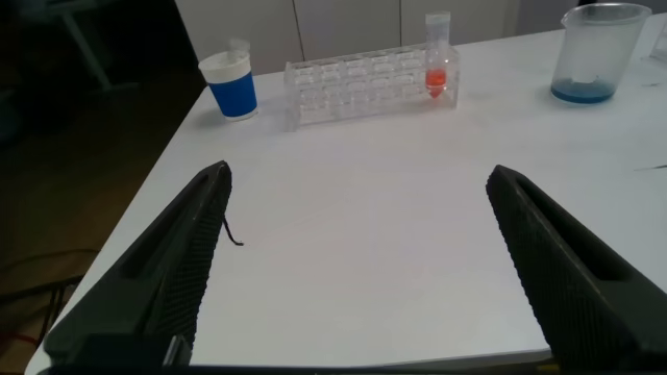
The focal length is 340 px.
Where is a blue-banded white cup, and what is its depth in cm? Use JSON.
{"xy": [225, 67], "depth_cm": 48.5}
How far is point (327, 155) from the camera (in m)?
0.431
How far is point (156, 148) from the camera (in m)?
2.153
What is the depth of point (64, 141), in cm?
243.6
